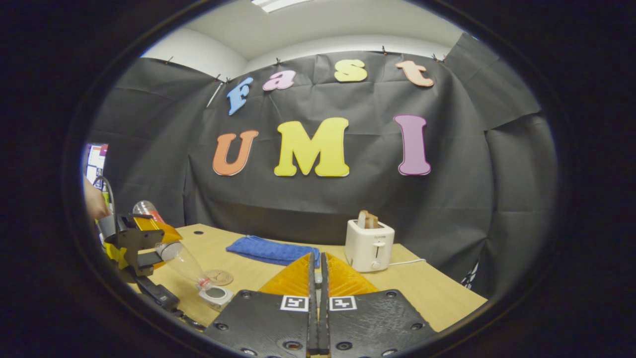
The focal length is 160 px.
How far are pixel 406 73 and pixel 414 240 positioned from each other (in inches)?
39.09

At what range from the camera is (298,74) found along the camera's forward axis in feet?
2.738

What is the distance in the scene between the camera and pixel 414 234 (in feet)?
1.846

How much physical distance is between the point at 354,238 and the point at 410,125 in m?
0.559

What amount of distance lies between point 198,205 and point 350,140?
992 mm

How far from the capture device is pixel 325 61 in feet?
2.609

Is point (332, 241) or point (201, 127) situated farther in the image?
point (201, 127)

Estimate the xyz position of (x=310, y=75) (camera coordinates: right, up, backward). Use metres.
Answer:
(-0.056, 0.768, -0.806)

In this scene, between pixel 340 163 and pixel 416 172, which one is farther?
pixel 340 163

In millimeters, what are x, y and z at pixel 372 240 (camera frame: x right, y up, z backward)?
(147, -183, -400)

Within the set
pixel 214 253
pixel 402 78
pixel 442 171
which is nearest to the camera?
pixel 214 253

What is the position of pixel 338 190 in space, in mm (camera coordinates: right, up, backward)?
(78, -40, -652)

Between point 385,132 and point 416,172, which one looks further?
point 385,132

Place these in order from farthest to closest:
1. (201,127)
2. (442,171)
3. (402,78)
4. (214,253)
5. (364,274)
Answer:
(201,127) → (402,78) → (442,171) → (214,253) → (364,274)

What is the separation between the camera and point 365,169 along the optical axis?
628mm

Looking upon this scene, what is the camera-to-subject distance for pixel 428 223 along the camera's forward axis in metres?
0.535

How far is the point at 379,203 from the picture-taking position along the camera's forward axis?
1.993 ft

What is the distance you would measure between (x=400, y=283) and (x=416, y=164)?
1.597 ft

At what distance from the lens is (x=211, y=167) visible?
81.2cm

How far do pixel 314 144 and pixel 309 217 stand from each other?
0.362 metres

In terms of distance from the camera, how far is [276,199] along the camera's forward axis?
27.77 inches

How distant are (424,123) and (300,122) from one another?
1.927 feet

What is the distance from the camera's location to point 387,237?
0.396 metres
